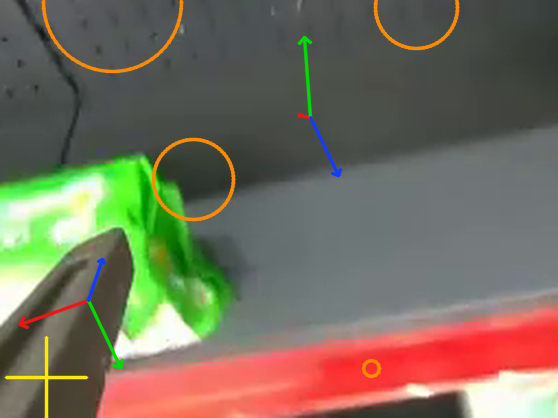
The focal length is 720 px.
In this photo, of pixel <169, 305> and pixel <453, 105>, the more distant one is pixel <453, 105>.
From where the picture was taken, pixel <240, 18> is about 59.3 cm away.
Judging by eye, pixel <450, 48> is 55.3 cm from the camera.
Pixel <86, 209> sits 37.9 cm from the camera.
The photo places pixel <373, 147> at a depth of 49.9 cm.
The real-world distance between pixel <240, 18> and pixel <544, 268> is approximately 32.5 cm.
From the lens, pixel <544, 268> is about 38.6 cm away.
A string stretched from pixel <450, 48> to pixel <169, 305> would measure 30.0 cm.
